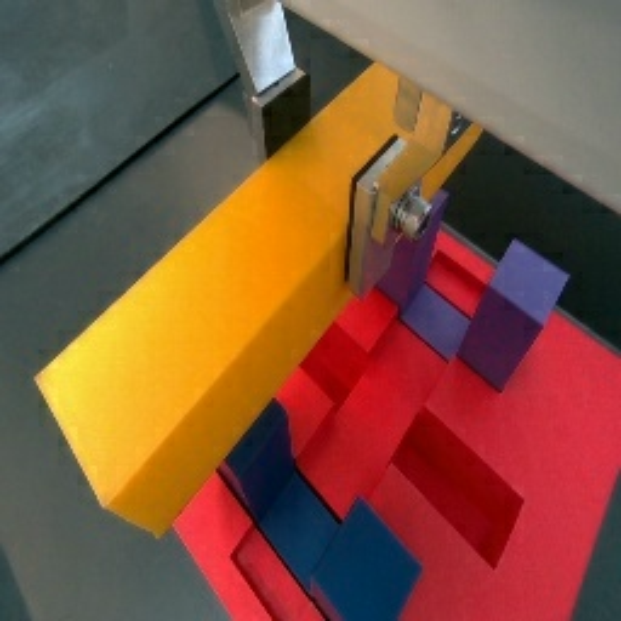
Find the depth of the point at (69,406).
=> 0.092 m, roughly.
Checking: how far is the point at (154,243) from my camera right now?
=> Estimated at 0.360 m.
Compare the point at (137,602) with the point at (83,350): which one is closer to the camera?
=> The point at (83,350) is closest.
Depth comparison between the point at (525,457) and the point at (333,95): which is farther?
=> The point at (333,95), I'd say.
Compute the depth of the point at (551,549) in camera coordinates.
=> Looks like 0.188 m.
